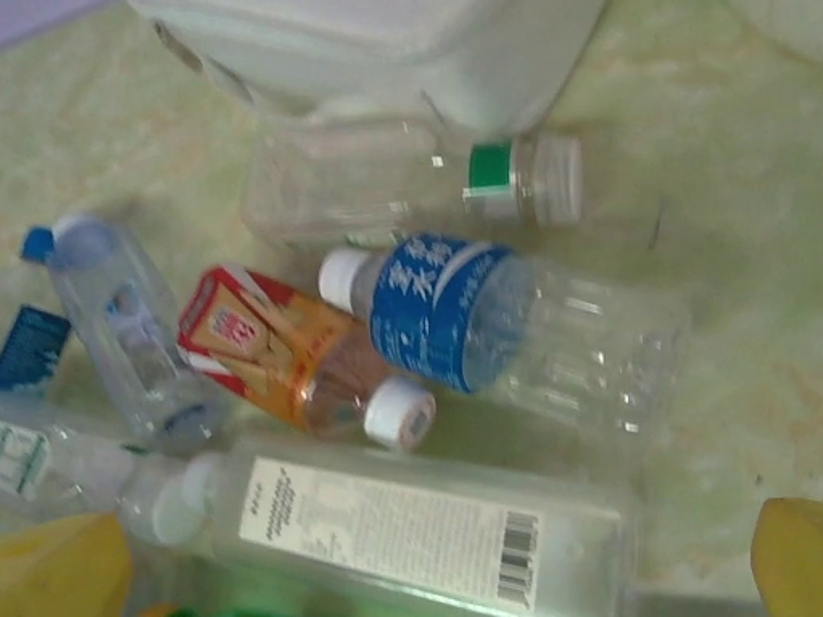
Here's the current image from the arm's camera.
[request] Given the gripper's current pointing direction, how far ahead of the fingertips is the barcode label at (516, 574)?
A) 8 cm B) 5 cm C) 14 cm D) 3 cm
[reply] A) 8 cm
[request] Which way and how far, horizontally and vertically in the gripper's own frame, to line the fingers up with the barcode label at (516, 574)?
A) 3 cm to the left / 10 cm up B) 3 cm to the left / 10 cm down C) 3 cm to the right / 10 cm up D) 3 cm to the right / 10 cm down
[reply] D) 3 cm to the right / 10 cm down
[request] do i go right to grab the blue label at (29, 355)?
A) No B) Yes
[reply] A) No
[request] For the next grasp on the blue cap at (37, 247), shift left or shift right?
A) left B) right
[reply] A) left
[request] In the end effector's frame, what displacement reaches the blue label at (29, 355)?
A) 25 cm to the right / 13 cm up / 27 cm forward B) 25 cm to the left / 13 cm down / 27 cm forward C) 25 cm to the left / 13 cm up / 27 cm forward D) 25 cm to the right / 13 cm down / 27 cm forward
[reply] B) 25 cm to the left / 13 cm down / 27 cm forward
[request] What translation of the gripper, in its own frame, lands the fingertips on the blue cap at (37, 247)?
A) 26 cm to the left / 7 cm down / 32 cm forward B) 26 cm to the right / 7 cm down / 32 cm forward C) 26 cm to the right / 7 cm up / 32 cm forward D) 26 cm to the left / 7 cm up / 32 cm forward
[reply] A) 26 cm to the left / 7 cm down / 32 cm forward
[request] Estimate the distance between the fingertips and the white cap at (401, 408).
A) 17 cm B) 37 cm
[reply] A) 17 cm
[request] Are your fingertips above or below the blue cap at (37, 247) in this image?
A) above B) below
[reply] B) below
